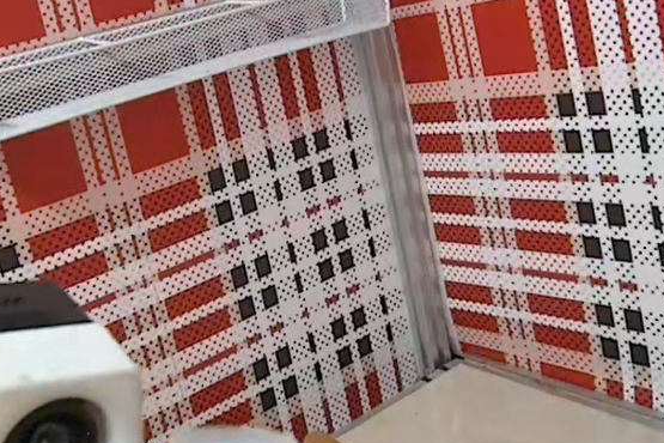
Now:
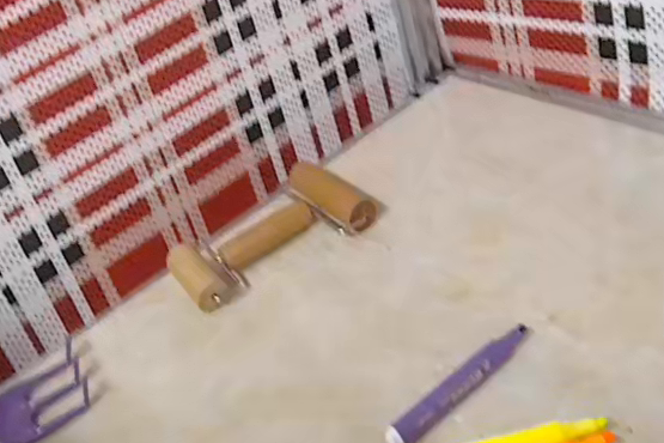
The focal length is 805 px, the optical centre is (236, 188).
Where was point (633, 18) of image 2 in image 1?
[633, 321]
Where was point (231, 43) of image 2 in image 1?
[254, 310]
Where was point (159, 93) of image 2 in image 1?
[183, 350]
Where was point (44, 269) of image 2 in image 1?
out of view
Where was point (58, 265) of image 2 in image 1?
out of view
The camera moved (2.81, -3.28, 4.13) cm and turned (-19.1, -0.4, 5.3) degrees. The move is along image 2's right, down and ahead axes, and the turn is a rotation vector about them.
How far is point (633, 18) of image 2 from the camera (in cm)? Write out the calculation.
Match in image 1: (633, 321)
Lens distortion: small, but non-square pixels can throw off triangulation
Depth ~ 71.3 cm
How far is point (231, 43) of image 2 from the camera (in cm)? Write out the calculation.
Match in image 1: (254, 310)
Lens distortion: small, but non-square pixels can throw off triangulation
Depth ~ 81.6 cm
